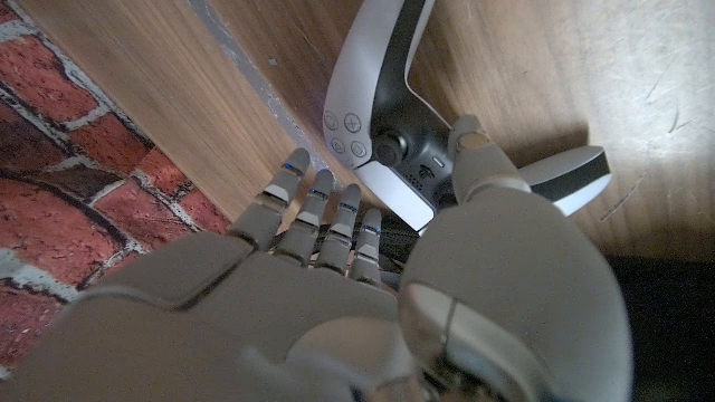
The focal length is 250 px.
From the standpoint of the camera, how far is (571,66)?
12.4 cm

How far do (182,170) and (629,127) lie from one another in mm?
478

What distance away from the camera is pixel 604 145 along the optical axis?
0.139 meters

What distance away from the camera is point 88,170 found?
1.054ft

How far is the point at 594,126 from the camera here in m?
0.135

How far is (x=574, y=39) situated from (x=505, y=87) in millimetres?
32

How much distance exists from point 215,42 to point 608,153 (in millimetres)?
287

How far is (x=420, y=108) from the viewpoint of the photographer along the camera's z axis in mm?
130

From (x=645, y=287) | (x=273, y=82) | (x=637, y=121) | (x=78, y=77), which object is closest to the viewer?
(x=637, y=121)

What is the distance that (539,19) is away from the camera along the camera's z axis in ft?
0.391

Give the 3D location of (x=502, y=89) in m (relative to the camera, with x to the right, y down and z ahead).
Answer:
(0.081, -0.064, 0.143)

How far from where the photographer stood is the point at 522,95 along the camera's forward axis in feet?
0.461

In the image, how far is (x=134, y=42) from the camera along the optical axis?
248 mm

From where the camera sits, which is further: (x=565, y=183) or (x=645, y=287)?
(x=645, y=287)

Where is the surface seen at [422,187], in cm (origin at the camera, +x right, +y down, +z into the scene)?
(3.7, -1.3, 15.1)

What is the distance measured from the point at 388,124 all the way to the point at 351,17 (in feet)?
0.238
